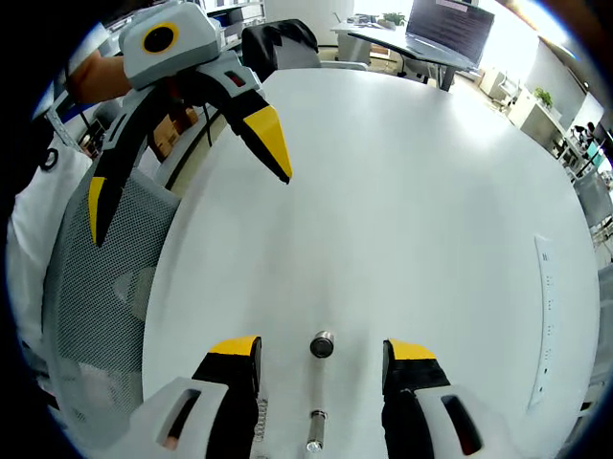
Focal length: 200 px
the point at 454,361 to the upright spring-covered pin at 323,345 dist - 15.3 centimeters
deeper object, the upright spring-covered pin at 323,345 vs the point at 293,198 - the point at 293,198
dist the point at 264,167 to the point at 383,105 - 25.4 centimeters
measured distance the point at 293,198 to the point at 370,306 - 14.1 centimeters
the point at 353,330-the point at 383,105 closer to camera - the point at 353,330
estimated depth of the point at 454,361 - 14.6 centimeters
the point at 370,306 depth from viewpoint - 17.6 centimeters
